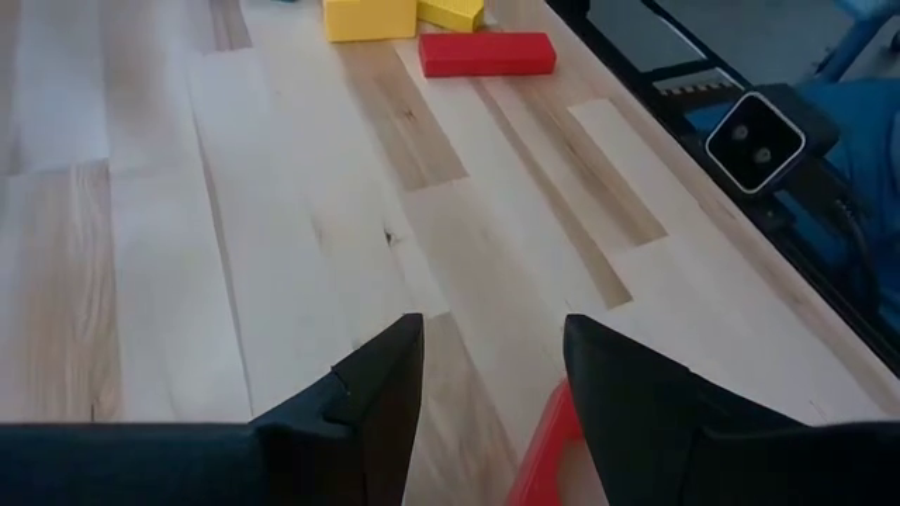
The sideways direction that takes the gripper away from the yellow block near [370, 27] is right.
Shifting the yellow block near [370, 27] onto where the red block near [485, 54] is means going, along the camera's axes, 7.8 centimetres to the right, 2.3 centimetres down and 1.0 centimetres back.
